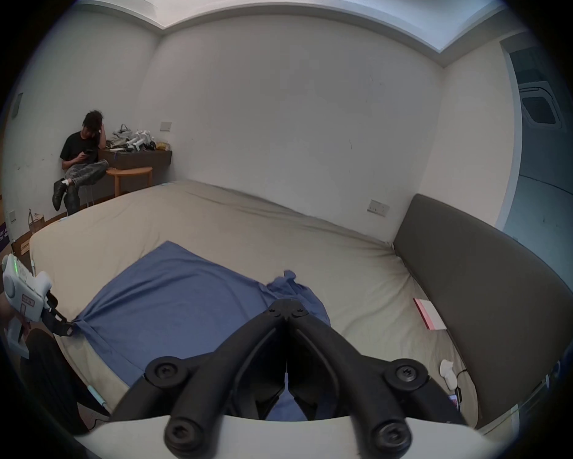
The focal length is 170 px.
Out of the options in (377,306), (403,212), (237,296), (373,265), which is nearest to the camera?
(237,296)

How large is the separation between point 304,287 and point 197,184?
1319 millimetres

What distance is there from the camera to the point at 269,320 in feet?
0.273

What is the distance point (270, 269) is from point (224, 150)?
46.03 inches

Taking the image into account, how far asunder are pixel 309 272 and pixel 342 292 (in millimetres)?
166

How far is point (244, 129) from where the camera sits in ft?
4.111

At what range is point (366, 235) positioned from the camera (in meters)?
1.371

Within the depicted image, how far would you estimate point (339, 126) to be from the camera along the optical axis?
1.129 metres

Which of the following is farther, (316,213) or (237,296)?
(316,213)

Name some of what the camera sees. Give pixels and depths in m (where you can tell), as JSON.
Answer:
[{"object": "dark grey padded headboard", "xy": [483, 294]}, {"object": "round light wooden stool", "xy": [131, 172]}, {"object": "plain white wall", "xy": [298, 118], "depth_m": 1.159}, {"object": "white socket plate", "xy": [377, 208], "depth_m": 1.294}]

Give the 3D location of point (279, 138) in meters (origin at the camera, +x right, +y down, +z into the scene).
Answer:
(-0.059, -0.709, 1.241)

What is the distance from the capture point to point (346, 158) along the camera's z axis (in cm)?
121.0

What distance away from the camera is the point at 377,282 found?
774 millimetres

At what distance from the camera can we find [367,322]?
1.712 feet

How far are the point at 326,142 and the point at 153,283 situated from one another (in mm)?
1336

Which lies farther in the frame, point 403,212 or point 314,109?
point 403,212

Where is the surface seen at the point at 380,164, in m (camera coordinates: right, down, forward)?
(0.734, -0.506, 1.166)

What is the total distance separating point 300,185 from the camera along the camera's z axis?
1.348 metres
